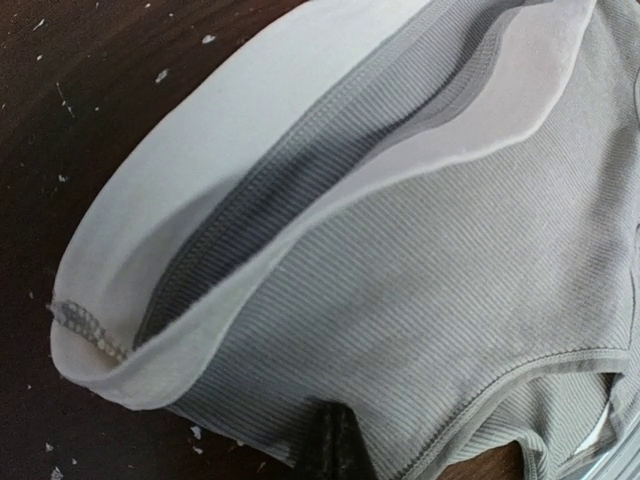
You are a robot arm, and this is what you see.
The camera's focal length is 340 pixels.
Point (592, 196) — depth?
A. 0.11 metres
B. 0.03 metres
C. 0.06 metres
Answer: A
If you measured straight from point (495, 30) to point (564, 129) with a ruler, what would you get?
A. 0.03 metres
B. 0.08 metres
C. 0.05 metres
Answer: C
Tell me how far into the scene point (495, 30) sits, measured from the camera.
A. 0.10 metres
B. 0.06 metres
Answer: A
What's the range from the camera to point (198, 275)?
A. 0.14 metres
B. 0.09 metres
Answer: B
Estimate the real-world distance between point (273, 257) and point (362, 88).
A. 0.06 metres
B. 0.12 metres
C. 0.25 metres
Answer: A
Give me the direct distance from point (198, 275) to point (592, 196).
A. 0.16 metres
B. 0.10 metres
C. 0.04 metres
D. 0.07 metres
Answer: A
